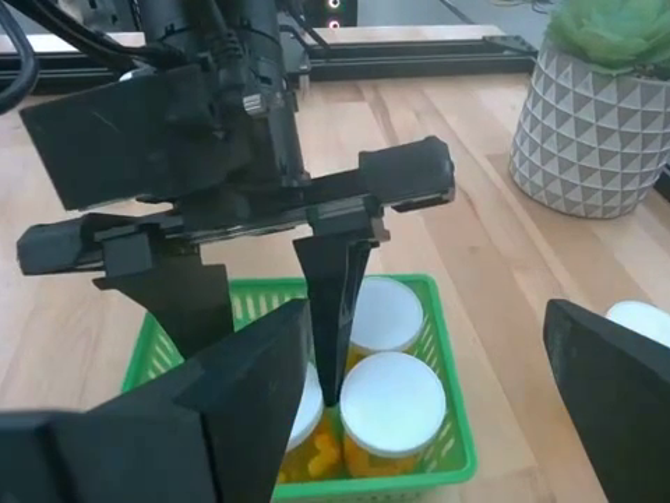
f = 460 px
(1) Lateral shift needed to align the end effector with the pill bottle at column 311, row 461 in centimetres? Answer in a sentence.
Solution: I'd say 4.2cm to the left.
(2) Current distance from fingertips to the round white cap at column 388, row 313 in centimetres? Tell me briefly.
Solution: About 11.6cm from the round white cap at column 388, row 313.
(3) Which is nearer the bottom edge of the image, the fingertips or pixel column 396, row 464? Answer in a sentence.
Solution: Pixel column 396, row 464 is nearer the bottom of the image than the fingertips.
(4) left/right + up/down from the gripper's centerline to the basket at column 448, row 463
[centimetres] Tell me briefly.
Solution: Approximately 1.5cm to the right and 9.7cm down.
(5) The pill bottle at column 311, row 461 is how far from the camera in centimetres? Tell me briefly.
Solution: Depth: 18.7cm.
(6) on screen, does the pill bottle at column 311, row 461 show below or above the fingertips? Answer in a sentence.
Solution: The pill bottle at column 311, row 461 appears below the fingertips in the shot.
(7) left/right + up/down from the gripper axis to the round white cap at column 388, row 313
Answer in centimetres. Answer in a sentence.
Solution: Shift 1.0cm to the left and 5.2cm down.
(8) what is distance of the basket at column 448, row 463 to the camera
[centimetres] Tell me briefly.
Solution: About 19.3cm from the camera.
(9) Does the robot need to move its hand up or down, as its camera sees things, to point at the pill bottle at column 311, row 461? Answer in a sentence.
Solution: I'd say down.
